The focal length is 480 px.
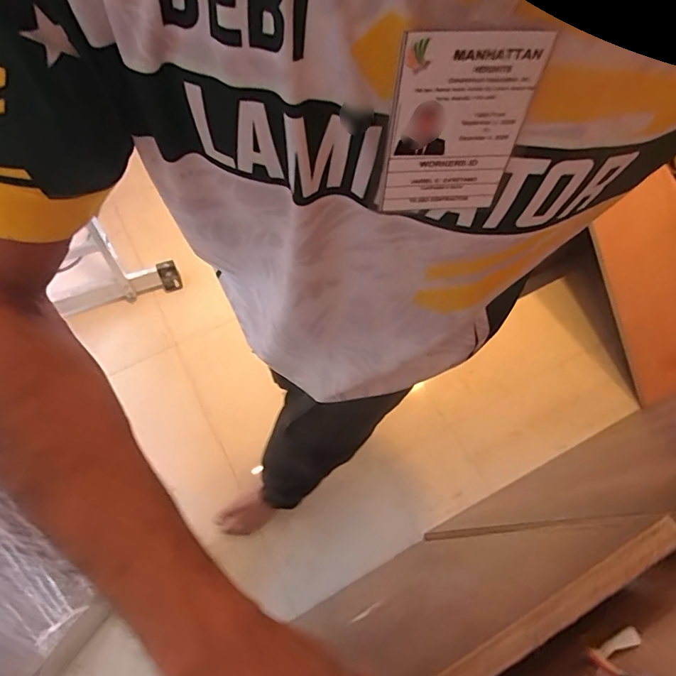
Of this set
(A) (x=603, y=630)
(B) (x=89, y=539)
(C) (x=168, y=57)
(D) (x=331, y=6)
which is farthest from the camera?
(A) (x=603, y=630)

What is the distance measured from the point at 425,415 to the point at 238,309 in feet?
3.181

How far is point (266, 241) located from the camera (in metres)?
0.340

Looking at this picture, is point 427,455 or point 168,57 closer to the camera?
point 168,57

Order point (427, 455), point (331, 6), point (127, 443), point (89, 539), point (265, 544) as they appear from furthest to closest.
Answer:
point (427, 455) > point (265, 544) > point (127, 443) > point (89, 539) > point (331, 6)

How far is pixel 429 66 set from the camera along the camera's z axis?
0.595ft

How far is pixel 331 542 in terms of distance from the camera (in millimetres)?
1228

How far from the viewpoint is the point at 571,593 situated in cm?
32.4

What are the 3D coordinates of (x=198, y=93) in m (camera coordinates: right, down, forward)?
(-0.063, -0.110, 0.215)

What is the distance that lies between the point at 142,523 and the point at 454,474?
118.6 cm

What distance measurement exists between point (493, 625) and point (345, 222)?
0.286m

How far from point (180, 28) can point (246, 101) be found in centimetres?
3.6

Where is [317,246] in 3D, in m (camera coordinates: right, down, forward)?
(-0.013, -0.057, 0.299)

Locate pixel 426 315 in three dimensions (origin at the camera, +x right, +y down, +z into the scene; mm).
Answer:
(68, -17, 371)

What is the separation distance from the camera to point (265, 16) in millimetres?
179

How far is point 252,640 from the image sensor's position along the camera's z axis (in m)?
0.268

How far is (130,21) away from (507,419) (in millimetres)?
1391

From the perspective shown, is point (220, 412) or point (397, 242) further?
point (220, 412)

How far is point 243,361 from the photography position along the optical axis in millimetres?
1549

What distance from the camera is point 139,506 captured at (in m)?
0.275

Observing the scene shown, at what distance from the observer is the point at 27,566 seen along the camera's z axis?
3.434ft

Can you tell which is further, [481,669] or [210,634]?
[481,669]

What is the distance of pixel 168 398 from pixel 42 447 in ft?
3.975
